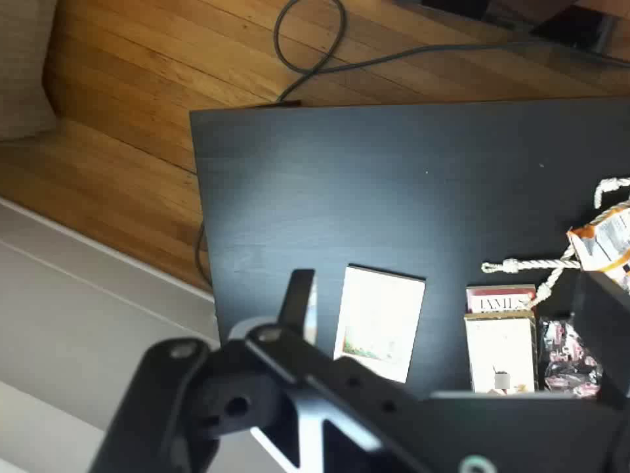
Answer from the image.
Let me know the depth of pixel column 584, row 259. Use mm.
Somewhere near 651 mm.
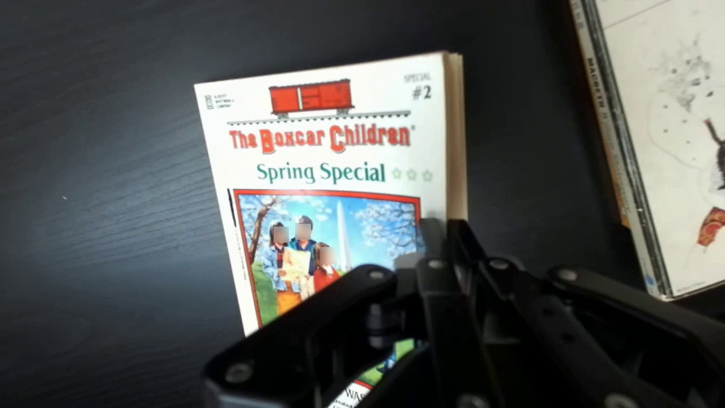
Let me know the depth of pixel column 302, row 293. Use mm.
Somewhere near 204 mm.
